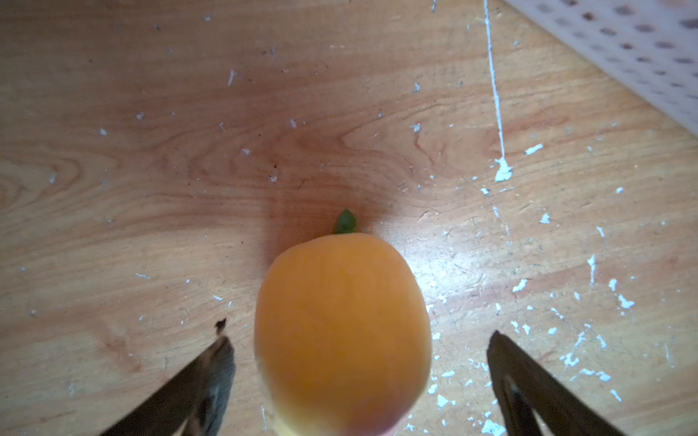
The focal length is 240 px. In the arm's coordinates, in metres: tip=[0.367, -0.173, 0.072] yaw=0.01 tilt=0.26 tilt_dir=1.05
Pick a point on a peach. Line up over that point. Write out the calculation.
Peach: pixel (341, 331)
Going straight down, the gripper lands at: (353, 349)
Gap right in the picture ≈ -0.006 m
Gap up in the picture ≈ 0.020 m
Picture right, in the arm's axes = (cos(yaw), sin(yaw)) = (cos(0.01), sin(0.01)) = (1.000, 0.010)
Picture up, in the arm's axes = (-sin(yaw), cos(yaw)) = (-0.010, 1.000)
Move = gap right * picture right + gap up * picture up = -0.006 * (1.000, 0.010) + 0.020 * (-0.010, 1.000) = (-0.006, 0.020) m
New position = tip + move = (0.367, -0.173) + (-0.006, 0.020) = (0.361, -0.153) m
Length of the move = sqrt((-0.006)^2 + 0.020^2) = 0.021 m
Lined up before the move (within 0.02 m)? 0.021 >= 0.02, so no
